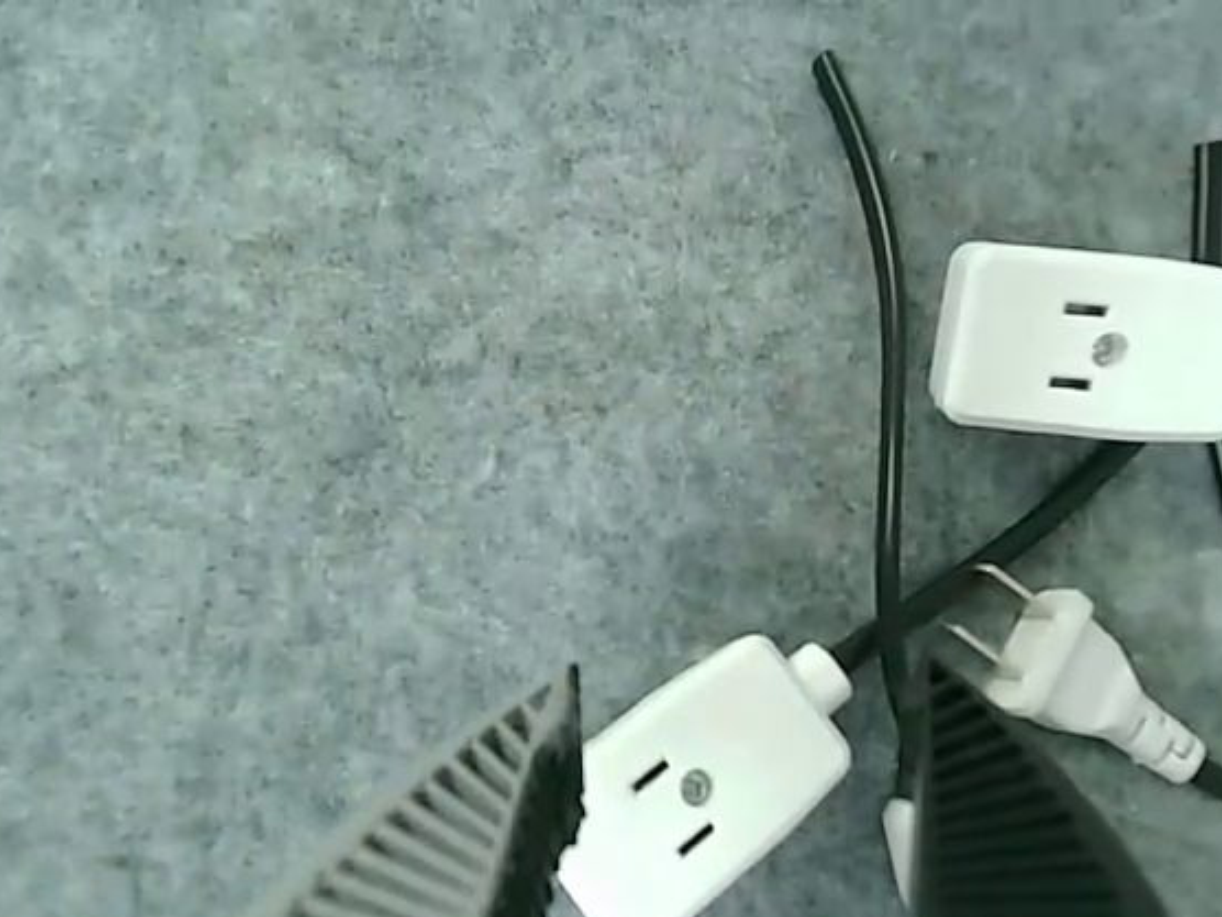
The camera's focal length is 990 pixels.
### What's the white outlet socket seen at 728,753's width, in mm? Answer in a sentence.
Side to side, the width of the white outlet socket seen at 728,753 is about 30mm.

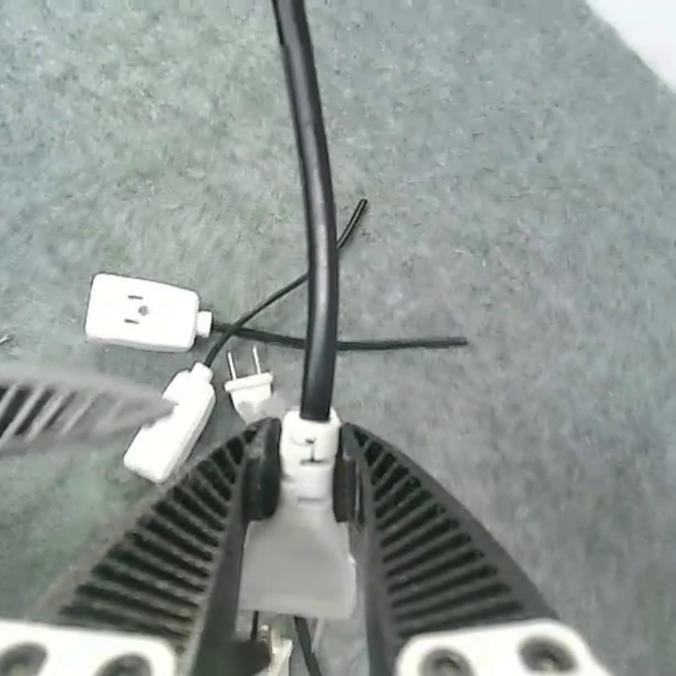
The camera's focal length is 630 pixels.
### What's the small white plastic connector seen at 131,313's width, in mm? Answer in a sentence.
Side to side, the width of the small white plastic connector seen at 131,313 is about 32mm.

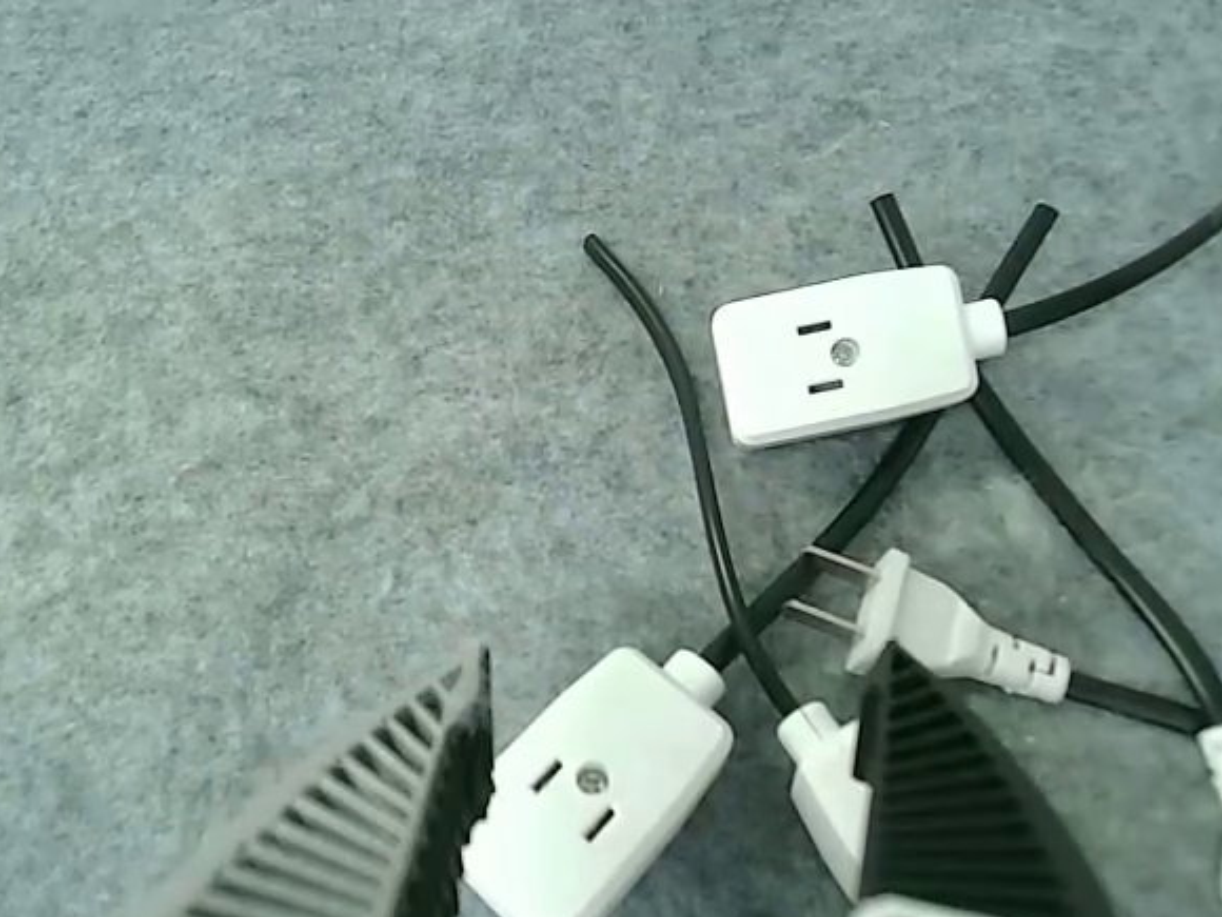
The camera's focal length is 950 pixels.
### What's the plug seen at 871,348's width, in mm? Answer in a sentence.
Side to side, the width of the plug seen at 871,348 is about 30mm.

